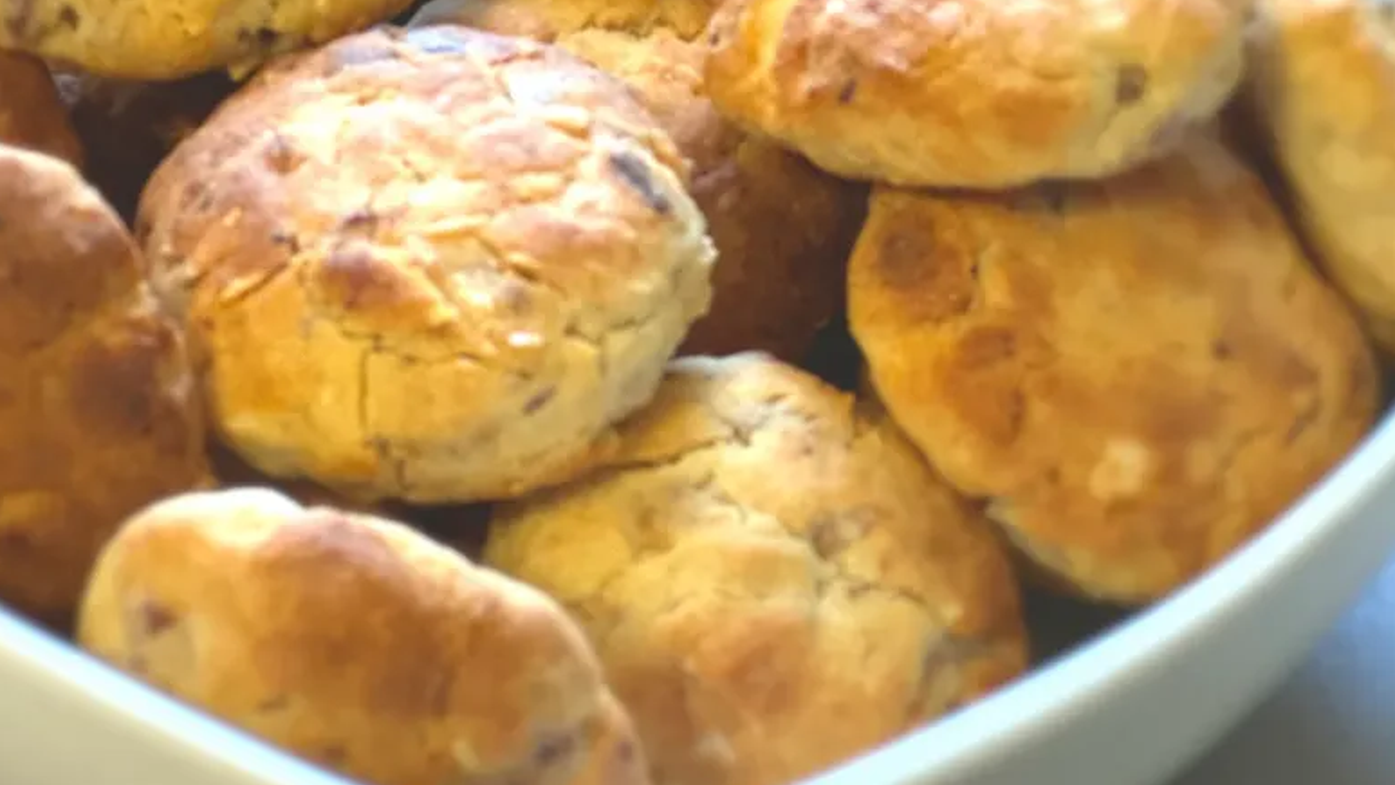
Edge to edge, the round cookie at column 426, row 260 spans 63 mm.
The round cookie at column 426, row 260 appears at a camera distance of 329 mm.
